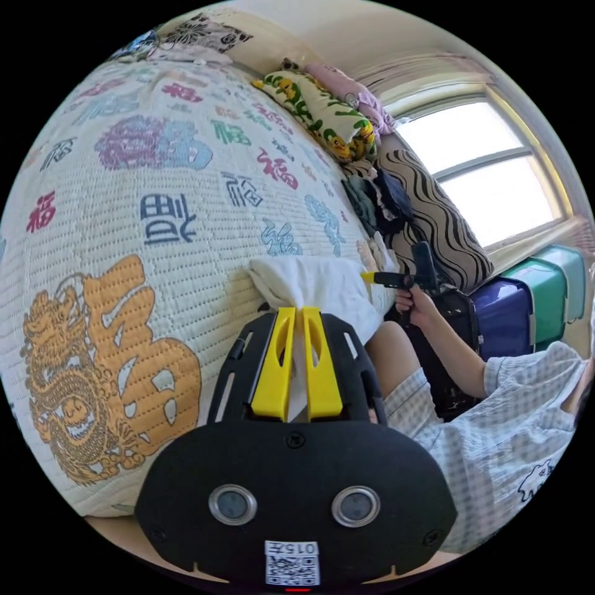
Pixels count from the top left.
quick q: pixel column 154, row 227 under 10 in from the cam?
Yep
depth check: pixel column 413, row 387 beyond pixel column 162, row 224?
Yep
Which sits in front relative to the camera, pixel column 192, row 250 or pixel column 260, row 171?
pixel column 192, row 250
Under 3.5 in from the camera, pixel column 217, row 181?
Nope
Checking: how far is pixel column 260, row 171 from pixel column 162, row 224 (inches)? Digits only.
9.9
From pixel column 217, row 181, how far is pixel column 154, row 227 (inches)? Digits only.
5.4
